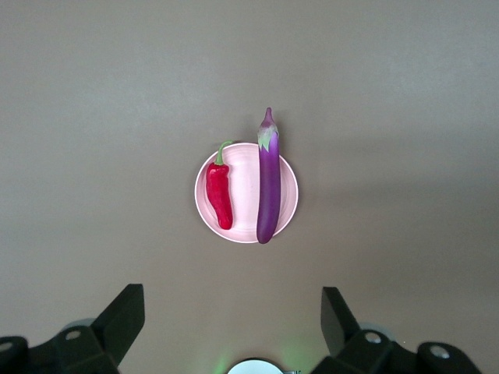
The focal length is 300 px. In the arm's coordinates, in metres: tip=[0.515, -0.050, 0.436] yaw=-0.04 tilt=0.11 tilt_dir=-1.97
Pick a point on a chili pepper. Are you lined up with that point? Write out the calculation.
Chili pepper: pixel (217, 174)
Going straight down, the gripper lands at: (255, 178)
Error right in the picture ≈ -0.070 m
Error up in the picture ≈ 0.014 m
Picture right, in the arm's axes = (cos(yaw), sin(yaw)) = (cos(-0.04), sin(-0.04)) = (0.999, -0.040)
Picture up, in the arm's axes = (-sin(yaw), cos(yaw)) = (0.040, 0.999)
Move = error right * picture right + error up * picture up = -0.070 * (0.999, -0.040) + 0.014 * (0.040, 0.999) = (-0.069, 0.017) m
New position = tip + move = (0.515, -0.050) + (-0.069, 0.017) = (0.446, -0.033) m
Length of the move = sqrt((-0.069)^2 + 0.017^2) = 0.071 m
Lined up (within 0.02 m)? 0.071 >= 0.02, so no
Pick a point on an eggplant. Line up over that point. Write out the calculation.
Eggplant: pixel (269, 206)
Going straight down, the gripper lands at: (255, 178)
Error right in the picture ≈ 0.025 m
Error up in the picture ≈ -0.041 m
Picture right, in the arm's axes = (cos(yaw), sin(yaw)) = (cos(-0.04), sin(-0.04)) = (0.999, -0.040)
Picture up, in the arm's axes = (-sin(yaw), cos(yaw)) = (0.040, 0.999)
Move = error right * picture right + error up * picture up = 0.025 * (0.999, -0.040) + (-0.041) * (0.040, 0.999) = (0.023, -0.042) m
New position = tip + move = (0.515, -0.050) + (0.023, -0.042) = (0.538, -0.092) m
Length of the move = sqrt(0.023^2 + (-0.042)^2) = 0.048 m
Lined up before the move (within 0.02 m)? 0.048 >= 0.02, so no
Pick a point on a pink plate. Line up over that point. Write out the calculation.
Pink plate: pixel (242, 155)
Going straight down, the gripper lands at: (255, 178)
Error right in the picture ≈ -0.025 m
Error up in the picture ≈ 0.046 m
Picture right, in the arm's axes = (cos(yaw), sin(yaw)) = (cos(-0.04), sin(-0.04)) = (0.999, -0.040)
Picture up, in the arm's axes = (-sin(yaw), cos(yaw)) = (0.040, 0.999)
Move = error right * picture right + error up * picture up = -0.025 * (0.999, -0.040) + 0.046 * (0.040, 0.999) = (-0.023, 0.047) m
New position = tip + move = (0.515, -0.050) + (-0.023, 0.047) = (0.492, -0.003) m
Length of the move = sqrt((-0.023)^2 + 0.047^2) = 0.052 m
Lined up before the move (within 0.02 m)? 0.052 >= 0.02, so no
